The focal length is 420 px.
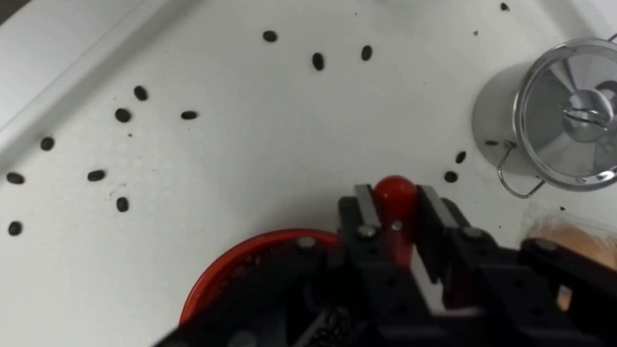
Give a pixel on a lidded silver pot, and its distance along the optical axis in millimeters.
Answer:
[585, 116], 274 millimeters

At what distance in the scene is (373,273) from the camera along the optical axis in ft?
0.336

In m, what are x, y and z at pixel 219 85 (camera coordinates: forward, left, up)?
(0.320, 0.068, 0.067)

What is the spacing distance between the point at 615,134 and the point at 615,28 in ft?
0.407

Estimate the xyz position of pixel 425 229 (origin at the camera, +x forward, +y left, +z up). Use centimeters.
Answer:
(15.0, -4.2, -2.0)

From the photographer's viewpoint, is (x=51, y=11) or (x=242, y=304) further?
(x=51, y=11)

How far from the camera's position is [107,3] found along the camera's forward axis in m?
0.307

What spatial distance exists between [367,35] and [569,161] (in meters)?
0.169

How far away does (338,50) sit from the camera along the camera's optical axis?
0.322 m

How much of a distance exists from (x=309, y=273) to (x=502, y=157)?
0.838 feet

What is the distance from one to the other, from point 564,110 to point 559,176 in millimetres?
43

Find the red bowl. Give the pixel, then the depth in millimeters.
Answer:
[222,263], 277 millimeters

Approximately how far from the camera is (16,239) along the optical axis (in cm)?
32.7

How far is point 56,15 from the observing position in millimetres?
305

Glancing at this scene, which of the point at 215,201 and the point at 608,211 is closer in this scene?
the point at 215,201

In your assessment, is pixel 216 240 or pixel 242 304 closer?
pixel 242 304

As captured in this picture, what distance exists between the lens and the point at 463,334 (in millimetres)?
91

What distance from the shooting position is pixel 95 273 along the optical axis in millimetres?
334

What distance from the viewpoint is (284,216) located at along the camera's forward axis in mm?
336
